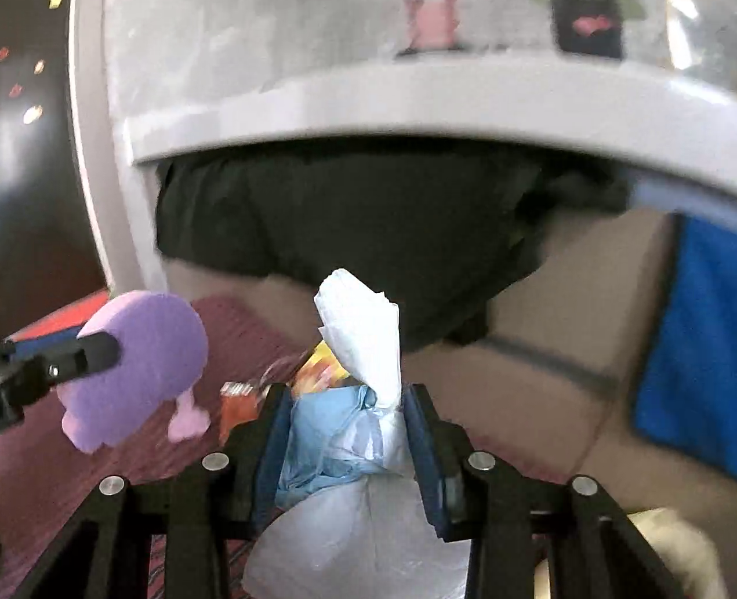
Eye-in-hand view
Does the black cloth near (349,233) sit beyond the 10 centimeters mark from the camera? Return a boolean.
true
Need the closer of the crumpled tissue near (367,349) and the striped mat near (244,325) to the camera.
the crumpled tissue
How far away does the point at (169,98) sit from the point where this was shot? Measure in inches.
17.2 inches
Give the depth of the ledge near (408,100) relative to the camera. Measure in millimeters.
216 millimeters
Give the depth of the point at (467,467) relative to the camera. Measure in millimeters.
76 millimeters
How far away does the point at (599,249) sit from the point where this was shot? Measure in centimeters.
19.5 centimeters
